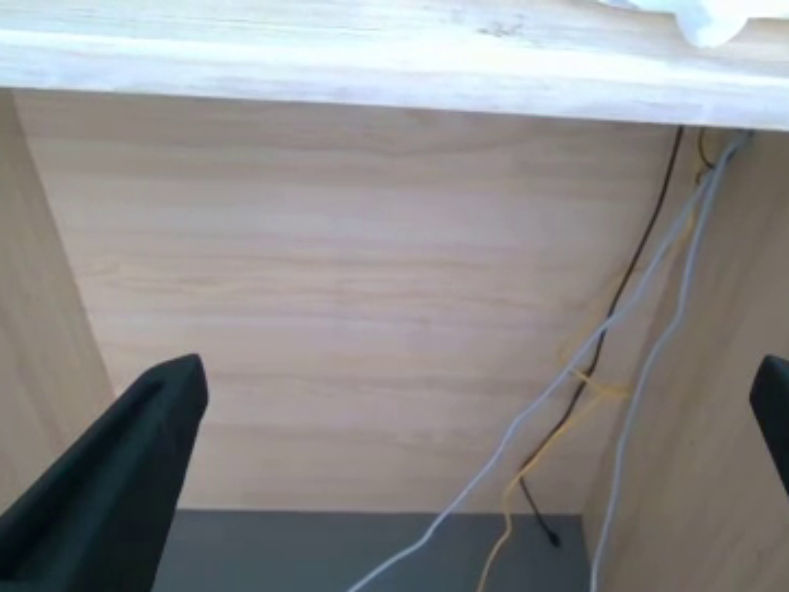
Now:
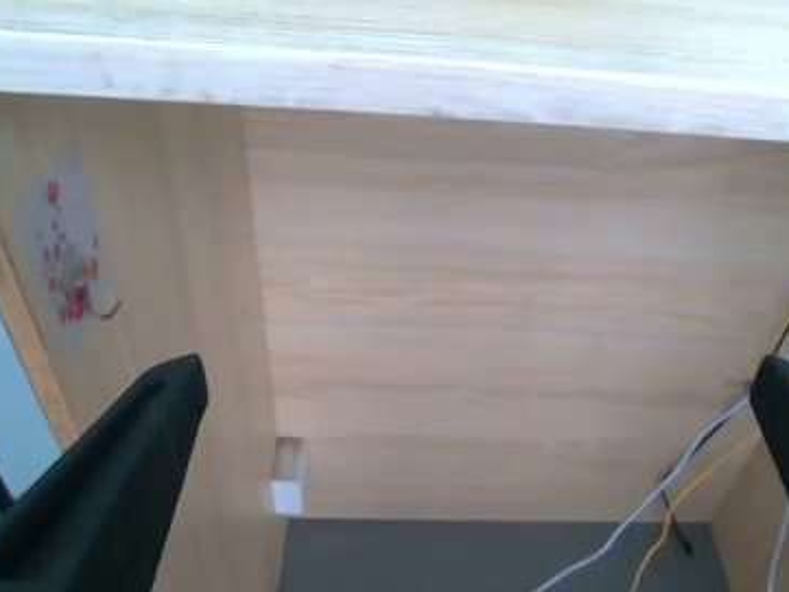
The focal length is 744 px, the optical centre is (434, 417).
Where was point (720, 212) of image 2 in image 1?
[513, 198]
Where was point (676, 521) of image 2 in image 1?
[538, 511]
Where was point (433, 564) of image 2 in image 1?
[293, 554]
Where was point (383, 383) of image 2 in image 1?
[217, 371]
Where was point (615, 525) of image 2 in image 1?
[484, 517]
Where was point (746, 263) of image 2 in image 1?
[552, 249]
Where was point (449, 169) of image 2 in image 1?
[229, 155]
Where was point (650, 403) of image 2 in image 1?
[491, 392]
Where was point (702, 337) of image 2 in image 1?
[527, 325]
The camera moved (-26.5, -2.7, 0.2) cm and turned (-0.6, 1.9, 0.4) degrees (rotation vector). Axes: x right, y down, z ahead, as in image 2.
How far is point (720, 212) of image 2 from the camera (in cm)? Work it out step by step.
In image 1: (513, 198)
Lens distortion: small
Without the rotation = (513, 198) rotated by (0.6, -1.9, -0.4) degrees = (487, 190)
Shift in x = 487 - 720 = -233 px
Pixels from centre = 487 - 434 = 53 px
Depth = (focal length · move right - pixels from centre · move ahead) / shift = (744 · (-26.5) - 53 · 0.2) / (-233) = (-19716 - 10.6) / (-233) = -19726.6 / (-233) = 84.7 cm
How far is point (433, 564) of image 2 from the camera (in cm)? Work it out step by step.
In image 1: (293, 554)
Lens distortion: small
Without the rotation = (293, 554) rotated by (0.6, -1.9, -0.4) degrees = (269, 548)
Shift in x = 269 - 433 = -164 px
Pixels from centre = 269 - 434 = -165 px
Depth = (focal length · move right - pixels from centre · move ahead) / shift = (744 · (-26.5) - (-165) · 0.2) / (-164) = (-19716 - (-33)) / (-164) = -19683 / (-164) = 120.0 cm
